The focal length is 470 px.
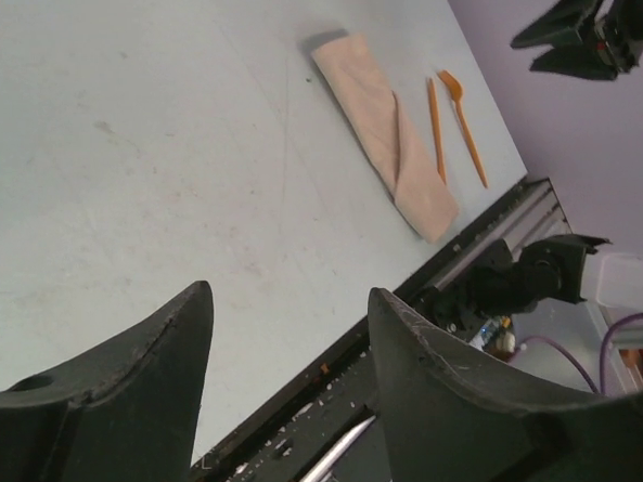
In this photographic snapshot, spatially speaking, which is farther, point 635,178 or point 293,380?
point 635,178

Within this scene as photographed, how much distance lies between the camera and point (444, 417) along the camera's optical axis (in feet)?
0.24

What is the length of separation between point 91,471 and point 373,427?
438 mm

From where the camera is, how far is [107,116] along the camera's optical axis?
0.36 meters

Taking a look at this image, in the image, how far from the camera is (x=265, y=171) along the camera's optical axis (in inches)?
17.81

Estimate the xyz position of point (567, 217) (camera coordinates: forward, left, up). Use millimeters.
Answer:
(820, -419, 41)

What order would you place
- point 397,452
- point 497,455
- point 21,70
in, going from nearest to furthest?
point 497,455 < point 397,452 < point 21,70

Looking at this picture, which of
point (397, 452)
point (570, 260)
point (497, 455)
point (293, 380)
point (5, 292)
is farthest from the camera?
point (570, 260)

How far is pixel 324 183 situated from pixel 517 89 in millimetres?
461

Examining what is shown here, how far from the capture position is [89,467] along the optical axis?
0.199 feet

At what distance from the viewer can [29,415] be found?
0.05 meters

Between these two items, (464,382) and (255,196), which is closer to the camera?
(464,382)

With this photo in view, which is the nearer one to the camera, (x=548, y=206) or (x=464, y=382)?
(x=464, y=382)

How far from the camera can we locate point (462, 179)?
658 millimetres

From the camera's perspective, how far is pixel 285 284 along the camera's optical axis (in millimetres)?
440

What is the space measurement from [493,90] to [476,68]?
7.3 cm

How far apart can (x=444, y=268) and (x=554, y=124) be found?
1.169 feet

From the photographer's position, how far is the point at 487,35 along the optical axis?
2.507 ft

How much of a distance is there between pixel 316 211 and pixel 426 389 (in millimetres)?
402

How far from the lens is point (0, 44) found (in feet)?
1.07

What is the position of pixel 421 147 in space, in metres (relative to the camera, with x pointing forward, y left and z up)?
(0.576, -0.120, 0.114)

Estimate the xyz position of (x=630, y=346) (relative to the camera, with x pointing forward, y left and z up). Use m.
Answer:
(0.803, -0.513, -0.175)

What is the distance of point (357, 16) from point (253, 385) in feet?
1.51
